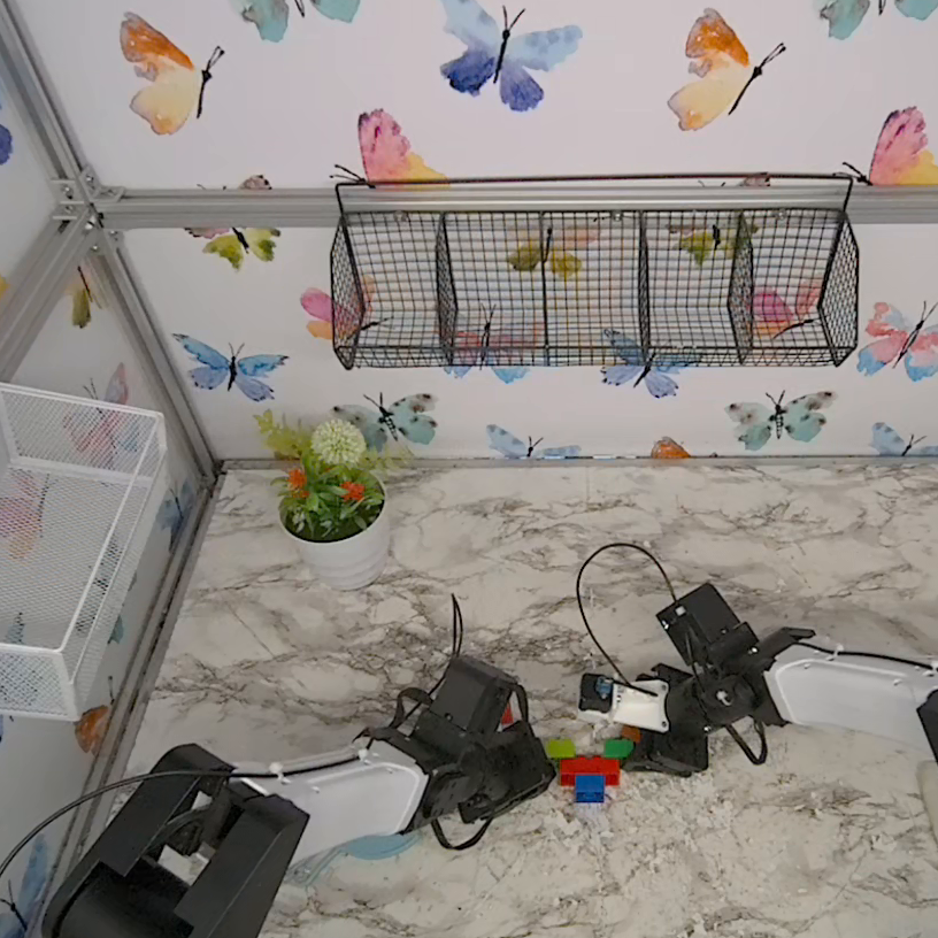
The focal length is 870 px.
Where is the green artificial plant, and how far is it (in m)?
(331, 486), 0.988 m
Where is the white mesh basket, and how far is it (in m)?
(17, 554), 0.884 m
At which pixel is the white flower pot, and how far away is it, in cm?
(345, 561), 104.6 cm
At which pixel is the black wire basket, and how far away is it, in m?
(607, 268), 0.990 m
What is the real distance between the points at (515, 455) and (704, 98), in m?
0.548
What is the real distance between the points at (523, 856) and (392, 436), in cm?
63.1
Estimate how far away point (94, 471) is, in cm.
82.7
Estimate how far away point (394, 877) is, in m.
0.869
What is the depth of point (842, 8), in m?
0.827
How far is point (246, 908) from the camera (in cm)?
46.5
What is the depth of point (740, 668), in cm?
72.2
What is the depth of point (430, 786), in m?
0.674
